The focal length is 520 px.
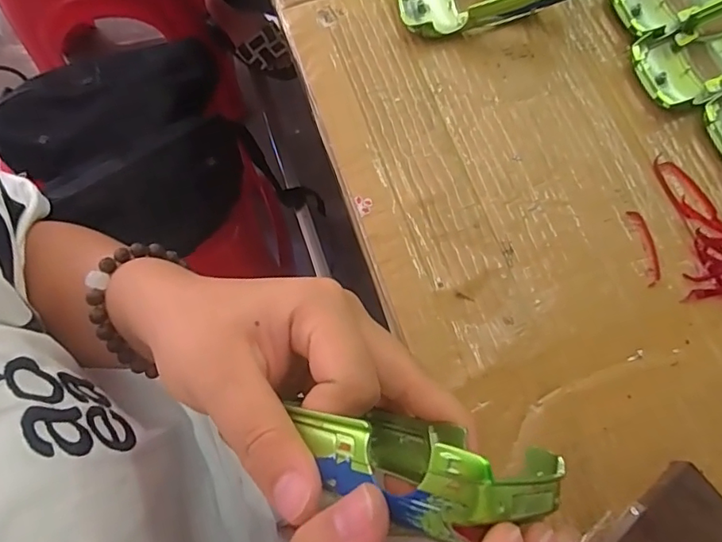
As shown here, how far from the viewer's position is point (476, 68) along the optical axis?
0.330 meters

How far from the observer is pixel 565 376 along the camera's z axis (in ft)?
0.915

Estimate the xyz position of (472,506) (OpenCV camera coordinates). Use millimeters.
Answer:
(27, 57, 130)

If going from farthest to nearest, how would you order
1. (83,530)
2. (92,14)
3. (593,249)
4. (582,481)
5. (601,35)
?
(92,14) > (601,35) > (593,249) > (582,481) > (83,530)

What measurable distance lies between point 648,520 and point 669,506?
0.013m

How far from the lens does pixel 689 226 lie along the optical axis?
0.991ft

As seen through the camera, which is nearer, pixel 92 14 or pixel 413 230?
pixel 413 230

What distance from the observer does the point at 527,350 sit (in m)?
0.281

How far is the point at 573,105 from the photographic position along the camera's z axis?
0.325 meters

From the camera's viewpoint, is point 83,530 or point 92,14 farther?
point 92,14

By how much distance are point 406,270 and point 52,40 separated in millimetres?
890

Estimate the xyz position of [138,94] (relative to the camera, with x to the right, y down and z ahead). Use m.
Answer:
(-0.259, -0.206, 0.604)

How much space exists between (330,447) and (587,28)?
0.324 metres

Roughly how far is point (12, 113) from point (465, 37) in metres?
0.543

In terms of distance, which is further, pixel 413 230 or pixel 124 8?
pixel 124 8

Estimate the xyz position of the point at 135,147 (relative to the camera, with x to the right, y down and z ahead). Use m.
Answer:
(-0.246, -0.136, 0.569)

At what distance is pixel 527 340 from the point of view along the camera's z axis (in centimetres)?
28.3

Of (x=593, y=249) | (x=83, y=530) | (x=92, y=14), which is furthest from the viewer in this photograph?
(x=92, y=14)

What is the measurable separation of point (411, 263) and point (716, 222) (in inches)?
7.19

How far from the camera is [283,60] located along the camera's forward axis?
1007 millimetres

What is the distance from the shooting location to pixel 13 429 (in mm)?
195

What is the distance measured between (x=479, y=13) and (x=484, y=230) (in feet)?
0.449

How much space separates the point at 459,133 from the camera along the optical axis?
1.040 feet
